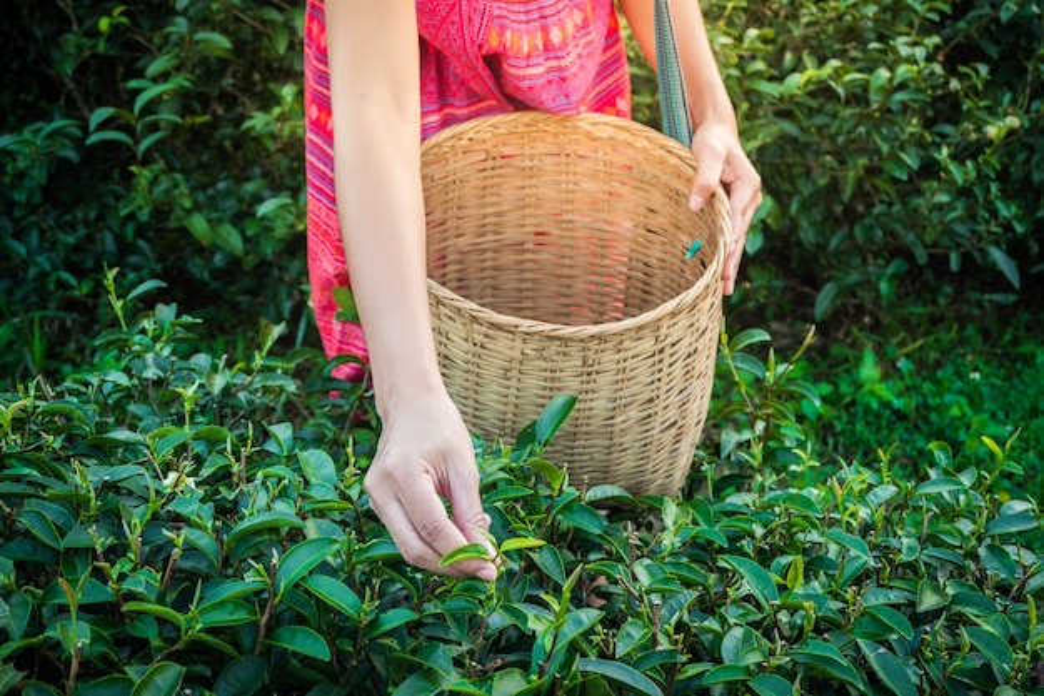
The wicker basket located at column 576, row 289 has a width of 0.28 m.
